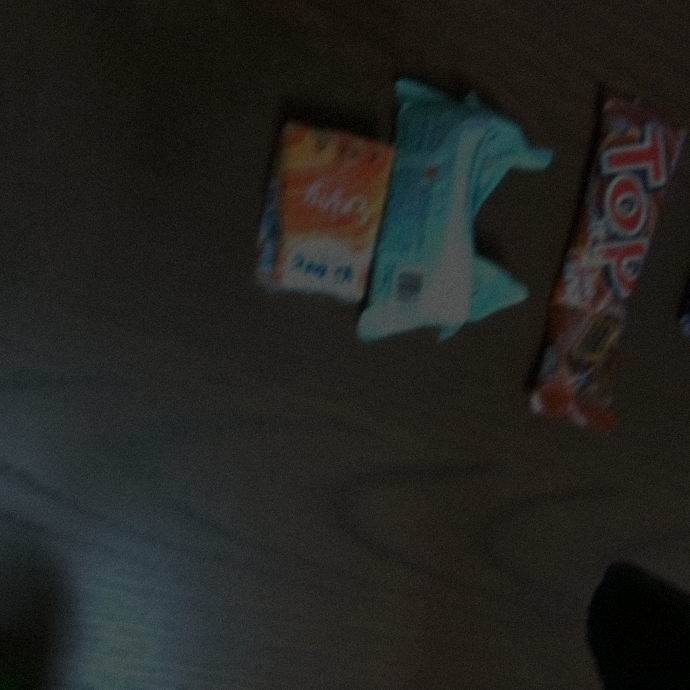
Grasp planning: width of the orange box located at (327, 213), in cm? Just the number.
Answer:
5.4
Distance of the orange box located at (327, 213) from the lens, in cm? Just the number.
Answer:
29.7
